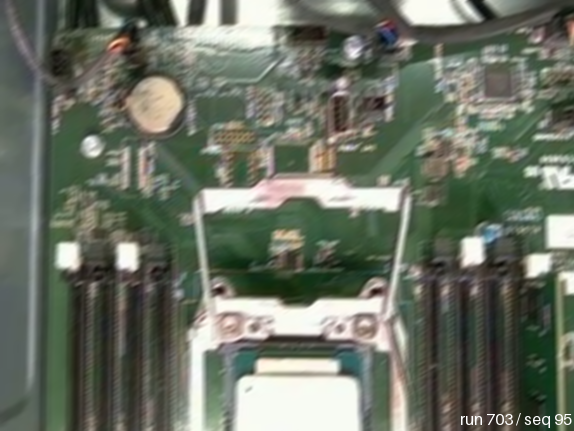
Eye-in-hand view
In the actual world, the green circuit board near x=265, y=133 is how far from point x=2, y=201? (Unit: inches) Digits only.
3.7
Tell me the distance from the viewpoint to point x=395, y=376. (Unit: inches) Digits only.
9.4
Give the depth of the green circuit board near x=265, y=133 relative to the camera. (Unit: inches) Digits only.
9.7
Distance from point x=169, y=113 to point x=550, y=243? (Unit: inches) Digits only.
5.6
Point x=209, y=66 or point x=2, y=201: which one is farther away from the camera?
point x=209, y=66
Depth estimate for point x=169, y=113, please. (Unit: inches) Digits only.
9.5
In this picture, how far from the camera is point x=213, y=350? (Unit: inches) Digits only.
9.5
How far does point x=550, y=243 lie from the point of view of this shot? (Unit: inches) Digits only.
9.7
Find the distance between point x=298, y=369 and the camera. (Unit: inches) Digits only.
9.2
